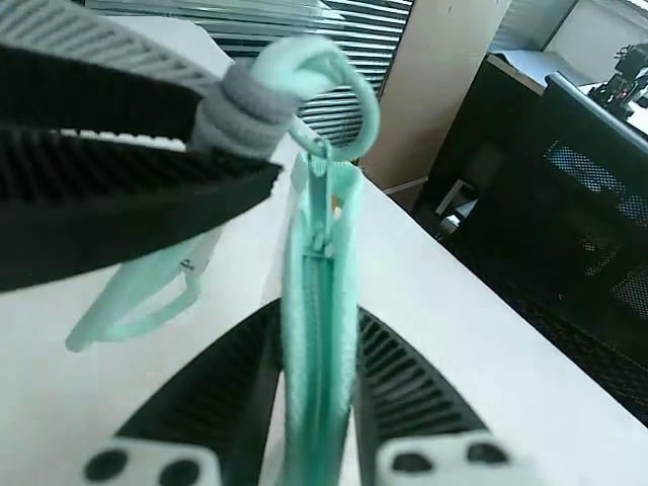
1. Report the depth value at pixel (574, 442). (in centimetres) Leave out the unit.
34
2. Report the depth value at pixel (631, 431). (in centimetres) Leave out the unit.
37
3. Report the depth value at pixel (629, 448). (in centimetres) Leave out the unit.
36
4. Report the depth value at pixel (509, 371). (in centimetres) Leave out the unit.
35
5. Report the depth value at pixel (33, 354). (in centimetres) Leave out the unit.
24
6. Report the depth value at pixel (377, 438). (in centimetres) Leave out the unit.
8
